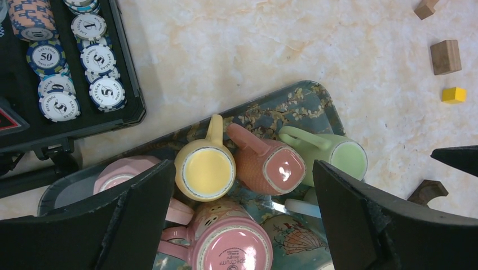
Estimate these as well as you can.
How far forward until the jaws are level with the green mug at (332,148) (centimeters)?
Answer:
Along the gripper's pointing direction, the green mug at (332,148) lies ahead of the fingertips by 9.9 cm.
How far are the pincers' tips from the handle at (241,136) (centimeters)?
Answer:
The handle at (241,136) is located 15.7 cm from the end effector's fingertips.
Which way, and how far, should the hand shift sideways to be centered on the salmon mug at (269,162) (centimeters)?
Answer:
The left/right gap between the gripper fingers and the salmon mug at (269,162) measures 3.0 cm to the right.
Tell me the sideways distance I'd have to cover to line up with the yellow mug at (204,163). I need it in centimeters.
Answer:
Centering the tool tip on the yellow mug at (204,163) calls for a sideways translation of 4.1 cm to the left.
How far should I advance the hand so its fingertips are level with the salmon mug at (269,162) (centimeters)?
Answer:
The forward distance from the fingertips along the tool axis to the salmon mug at (269,162) is 7.3 cm.
For alignment with the green mug at (332,148), what lateral step should the arm take (centimeters)?
Answer:
The lateral move that lines the hand up with the green mug at (332,148) is 11.1 cm to the right.
Report the distance the yellow mug at (204,163) lies ahead of the fingertips along the gripper's heading. I need it in centimeters.
Answer:
Ignoring sideways offset, the yellow mug at (204,163) is ahead of the fingertips along the gripper's axis by 6.3 cm.
